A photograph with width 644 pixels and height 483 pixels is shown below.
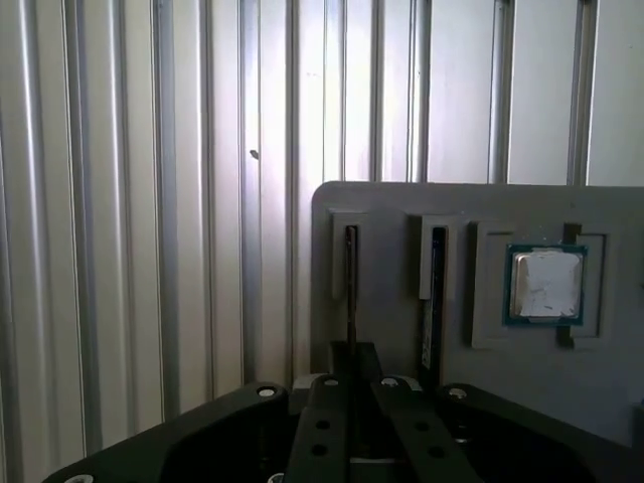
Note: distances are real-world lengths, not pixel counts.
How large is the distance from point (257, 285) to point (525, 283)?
0.404 feet

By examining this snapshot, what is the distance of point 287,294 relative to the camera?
193 millimetres

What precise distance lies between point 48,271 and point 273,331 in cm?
11.2

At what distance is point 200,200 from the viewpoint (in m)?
0.189

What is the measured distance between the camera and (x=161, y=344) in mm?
194

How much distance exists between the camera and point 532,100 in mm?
188

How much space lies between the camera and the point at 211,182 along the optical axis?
18.8 centimetres

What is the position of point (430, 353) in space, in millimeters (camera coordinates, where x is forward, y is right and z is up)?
(177, 48, -48)

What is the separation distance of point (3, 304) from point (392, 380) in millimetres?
190

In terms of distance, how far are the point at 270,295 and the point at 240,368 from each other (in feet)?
0.130

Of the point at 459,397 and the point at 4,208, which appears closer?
the point at 459,397

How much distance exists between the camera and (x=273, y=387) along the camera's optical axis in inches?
4.34

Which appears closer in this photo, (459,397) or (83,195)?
(459,397)

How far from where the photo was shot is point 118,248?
189mm

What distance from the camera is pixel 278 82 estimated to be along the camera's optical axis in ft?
0.606

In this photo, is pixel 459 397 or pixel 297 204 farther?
pixel 297 204

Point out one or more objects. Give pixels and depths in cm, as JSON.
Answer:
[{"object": "grey holder", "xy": [392, 216], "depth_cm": 18.2}, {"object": "ram", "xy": [351, 267], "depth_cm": 17.7}]

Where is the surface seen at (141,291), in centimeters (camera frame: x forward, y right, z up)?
(19.1, -8.8, -2.2)
